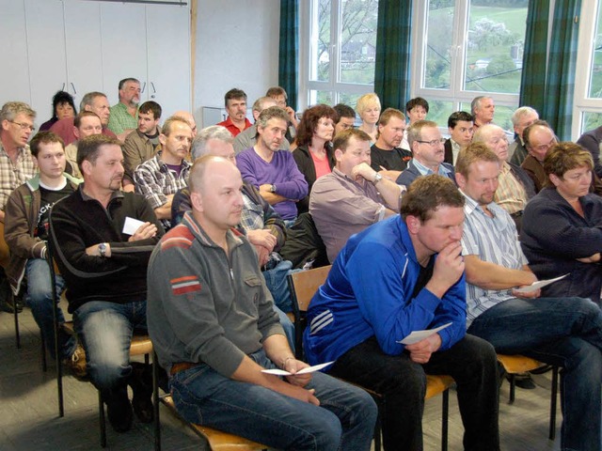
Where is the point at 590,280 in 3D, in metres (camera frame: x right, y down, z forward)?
(1.33, 0.25, 2.94)

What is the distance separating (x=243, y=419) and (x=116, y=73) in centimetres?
662

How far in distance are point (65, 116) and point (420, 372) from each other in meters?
4.90

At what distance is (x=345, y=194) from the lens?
128 inches

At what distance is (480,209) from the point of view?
2838mm

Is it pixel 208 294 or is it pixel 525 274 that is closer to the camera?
pixel 208 294

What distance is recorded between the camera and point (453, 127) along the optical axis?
5.39m

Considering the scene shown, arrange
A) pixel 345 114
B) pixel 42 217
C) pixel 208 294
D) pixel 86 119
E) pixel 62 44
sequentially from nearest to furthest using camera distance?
pixel 208 294 → pixel 42 217 → pixel 86 119 → pixel 345 114 → pixel 62 44

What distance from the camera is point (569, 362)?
8.35ft

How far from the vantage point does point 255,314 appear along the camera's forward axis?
214 centimetres

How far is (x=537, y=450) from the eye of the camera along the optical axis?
2678 millimetres

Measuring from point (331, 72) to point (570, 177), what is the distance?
6.25 m

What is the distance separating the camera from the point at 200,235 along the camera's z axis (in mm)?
2037

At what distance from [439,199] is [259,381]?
2.77 ft

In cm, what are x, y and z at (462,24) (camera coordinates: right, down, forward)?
(172, -215, 684)

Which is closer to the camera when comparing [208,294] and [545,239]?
[208,294]

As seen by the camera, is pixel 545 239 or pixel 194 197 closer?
pixel 194 197

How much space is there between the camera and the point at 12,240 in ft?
10.7

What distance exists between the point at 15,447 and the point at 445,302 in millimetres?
1818

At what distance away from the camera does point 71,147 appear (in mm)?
4523

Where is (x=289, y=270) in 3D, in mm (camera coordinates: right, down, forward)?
(-57, 215, 3078)

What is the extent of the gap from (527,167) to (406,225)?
2.53 metres

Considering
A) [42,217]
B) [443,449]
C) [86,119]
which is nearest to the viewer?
[443,449]
